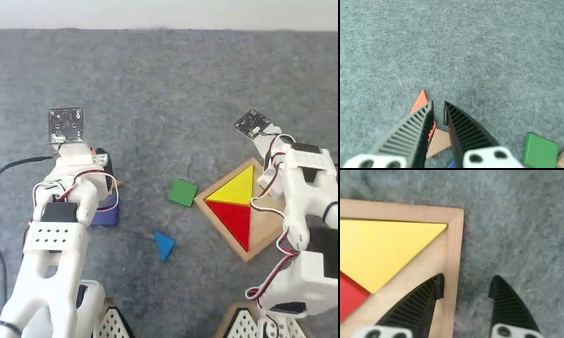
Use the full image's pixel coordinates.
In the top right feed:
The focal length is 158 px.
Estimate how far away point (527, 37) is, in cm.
25.7
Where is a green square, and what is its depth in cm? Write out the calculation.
Location: (539, 154)
Edges: (523, 149), (557, 155)
Apparent size = √((557 - 523)² + (155 - 149)²) = 35 px
Physical size ≈ 3.9 cm
Distance from the camera = focal length × physical size / apparent size = 158 × 3.9 / 35 = 17.6 cm
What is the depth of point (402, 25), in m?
0.243
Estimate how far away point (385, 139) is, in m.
0.086
